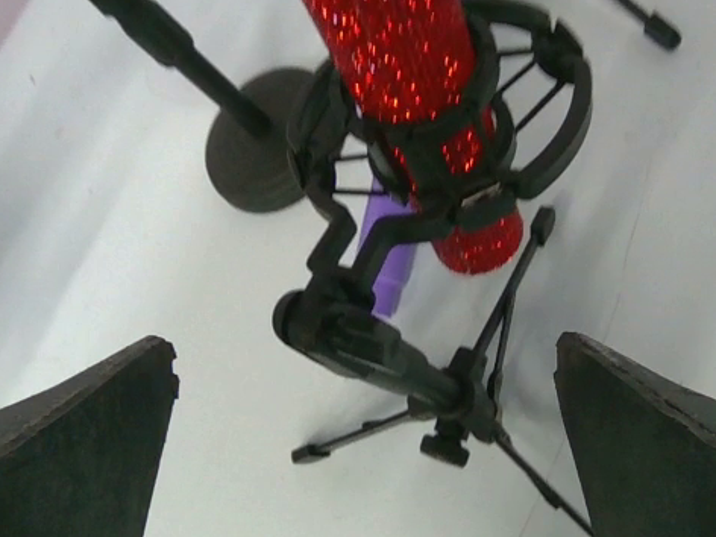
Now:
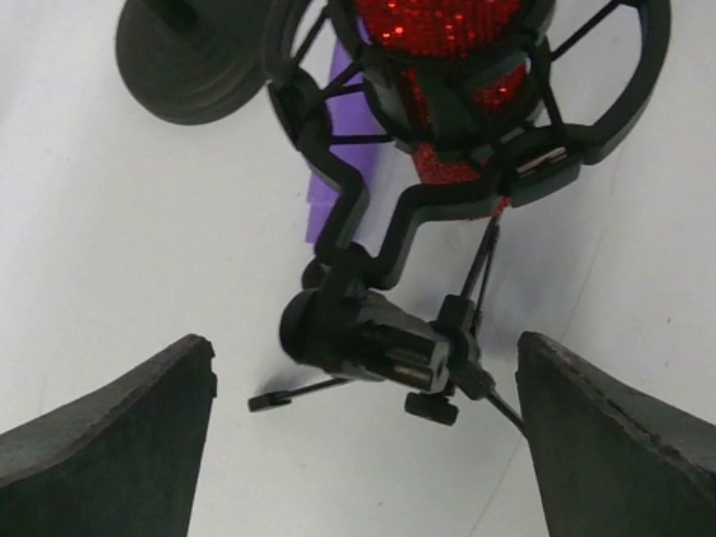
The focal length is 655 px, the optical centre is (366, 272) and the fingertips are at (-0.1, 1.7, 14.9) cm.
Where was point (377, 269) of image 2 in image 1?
[352, 277]
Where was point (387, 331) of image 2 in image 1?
[359, 324]
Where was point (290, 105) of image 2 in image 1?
[303, 164]
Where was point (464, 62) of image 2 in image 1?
[423, 123]
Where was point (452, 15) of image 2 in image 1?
[409, 86]
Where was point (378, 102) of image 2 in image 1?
[375, 164]
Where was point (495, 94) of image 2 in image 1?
[455, 152]
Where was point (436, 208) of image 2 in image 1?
[401, 232]
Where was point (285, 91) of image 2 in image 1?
[301, 154]
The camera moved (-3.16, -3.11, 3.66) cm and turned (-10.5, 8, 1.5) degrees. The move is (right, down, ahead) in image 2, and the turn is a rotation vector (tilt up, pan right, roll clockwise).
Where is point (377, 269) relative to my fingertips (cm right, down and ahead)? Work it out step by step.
Match in image 1: (352, 277)
Lens distortion: small
Without the rotation = (352, 277) rotated by (10.5, -8, -1.5) degrees = (257, 156)
Shift in x = 257 - 377 = -120 px
Pixels from centre = 257 - 366 = -109 px
Depth = (focal length · move right - pixels from centre · move ahead) / shift = (655 · (-3.16) - (-109) · 3.66) / (-120) = (-2069.8 - (-398.94)) / (-120) = -1670.86 / (-120) = 13.9 cm
Right of the camera = (x - centre x) · depth / focal length = (377 - 366) · 13.9 / 655 = 0.2 cm
Down from the camera = (y - centre y) · depth / focal length = (269 - 272) · 13.9 / 655 = -0.1 cm
From the fingertips = (right, down, depth) - fingertips = (0.2, -0.1, 13.9) - (-0.1, 1.7, 14.9) = (0.3, -1.8, -1.0) cm
Between the fingers? no
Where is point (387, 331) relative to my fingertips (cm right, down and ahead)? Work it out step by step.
Match in image 1: (359, 324)
Lens distortion: small
Without the rotation = (359, 324) rotated by (10.5, -8, -1.5) degrees = (266, 205)
Shift in y = 205 - 331 = -126 px
Pixels from centre = 205 - 272 = -67 px
Depth = (focal length · move down - pixels from centre · move ahead) / shift = (655 · (-3.11) - (-67) · 3.66) / (-126) = (-2037.05 - (-245.22)) / (-126) = -1791.83 / (-126) = 14.2 cm
Right of the camera = (x - centre x) · depth / focal length = (387 - 366) · 14.2 / 655 = 0.5 cm
Down from the camera = (y - centre y) · depth / focal length = (331 - 272) · 14.2 / 655 = 1.3 cm
From the fingertips = (right, down, depth) - fingertips = (0.5, 1.3, 14.2) - (-0.1, 1.7, 14.9) = (0.6, -0.4, -0.7) cm
Between the fingers? yes
